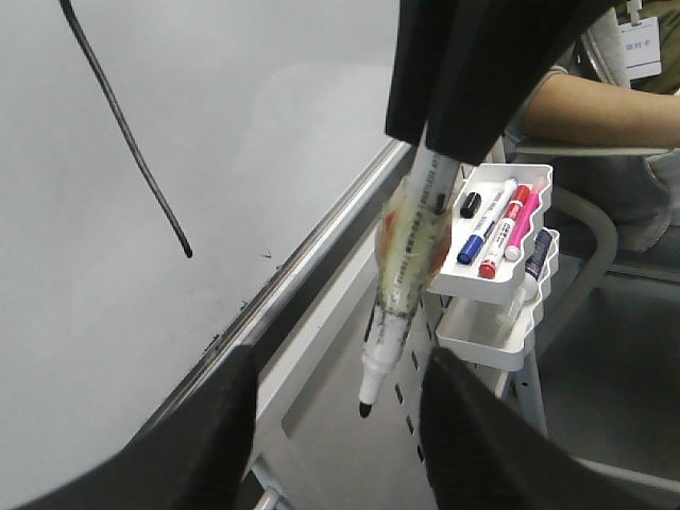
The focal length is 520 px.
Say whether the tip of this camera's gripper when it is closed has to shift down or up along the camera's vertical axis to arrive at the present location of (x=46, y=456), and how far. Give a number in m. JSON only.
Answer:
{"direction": "down", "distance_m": 0.050}

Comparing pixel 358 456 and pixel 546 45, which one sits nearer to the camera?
pixel 546 45

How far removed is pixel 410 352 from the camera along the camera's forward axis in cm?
48.4

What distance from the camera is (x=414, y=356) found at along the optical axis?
0.491 metres

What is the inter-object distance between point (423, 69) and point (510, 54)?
0.028 meters

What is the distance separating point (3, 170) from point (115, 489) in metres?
0.160

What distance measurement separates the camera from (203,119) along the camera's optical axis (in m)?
0.258

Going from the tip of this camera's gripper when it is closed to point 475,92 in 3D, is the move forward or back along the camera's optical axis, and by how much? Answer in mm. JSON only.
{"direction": "forward", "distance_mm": 36}

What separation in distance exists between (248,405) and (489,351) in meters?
0.445

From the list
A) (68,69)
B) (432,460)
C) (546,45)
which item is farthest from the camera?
(68,69)

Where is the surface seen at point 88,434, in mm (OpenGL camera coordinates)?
(-101, -80, -212)

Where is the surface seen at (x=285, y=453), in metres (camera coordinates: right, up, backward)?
(-0.033, -0.130, -0.313)

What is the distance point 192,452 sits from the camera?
2.84 inches

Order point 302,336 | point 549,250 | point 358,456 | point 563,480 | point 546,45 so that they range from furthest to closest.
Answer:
point 549,250
point 358,456
point 302,336
point 546,45
point 563,480

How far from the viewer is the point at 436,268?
0.609 feet

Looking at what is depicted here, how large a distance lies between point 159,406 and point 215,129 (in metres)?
0.135

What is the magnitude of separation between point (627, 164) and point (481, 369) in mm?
331

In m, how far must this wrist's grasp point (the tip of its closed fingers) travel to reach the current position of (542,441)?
0.048

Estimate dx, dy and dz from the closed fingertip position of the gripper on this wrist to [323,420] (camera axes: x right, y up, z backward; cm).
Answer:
(-1.1, -9.6, -24.7)

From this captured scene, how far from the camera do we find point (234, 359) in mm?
101

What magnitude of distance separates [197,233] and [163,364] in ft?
0.207

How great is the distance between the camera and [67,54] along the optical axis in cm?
20.2

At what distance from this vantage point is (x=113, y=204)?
219mm

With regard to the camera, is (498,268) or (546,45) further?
(498,268)

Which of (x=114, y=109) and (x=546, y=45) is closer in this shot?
(x=546, y=45)

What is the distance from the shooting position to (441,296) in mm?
546

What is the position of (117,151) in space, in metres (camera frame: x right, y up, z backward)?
(-0.093, 0.034, -0.220)
